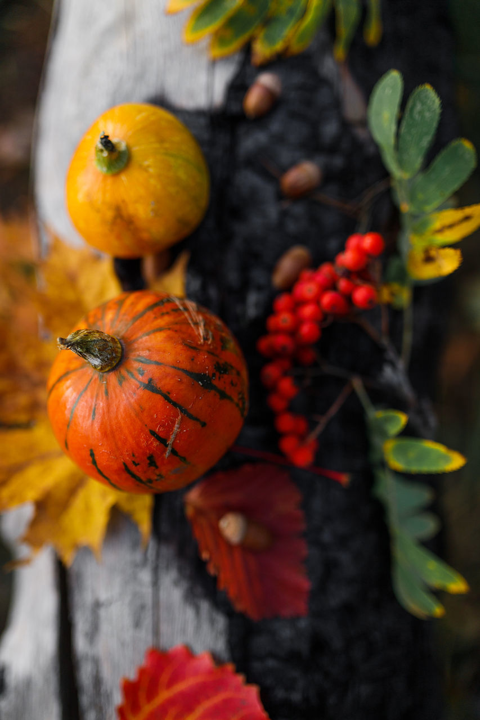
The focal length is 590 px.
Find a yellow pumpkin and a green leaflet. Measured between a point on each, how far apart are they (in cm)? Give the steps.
Yellow pumpkin: pixel (137, 180), depth ≈ 22.1 cm
Green leaflet: pixel (386, 117), depth ≈ 21.7 cm
Offset across the image ≈ 9.5 cm
Depth offset = 22.1 − 21.7 = 0.4 cm
Distance = √(offset across the image² + depth offset²) = √(9.5² + 0.4²) = 9.5 cm
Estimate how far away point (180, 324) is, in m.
0.214
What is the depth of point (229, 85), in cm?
27.0
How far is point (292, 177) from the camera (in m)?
0.266
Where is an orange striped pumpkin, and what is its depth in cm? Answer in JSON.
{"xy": [147, 392], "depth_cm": 20.2}
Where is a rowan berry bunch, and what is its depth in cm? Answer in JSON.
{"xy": [306, 332], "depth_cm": 24.7}
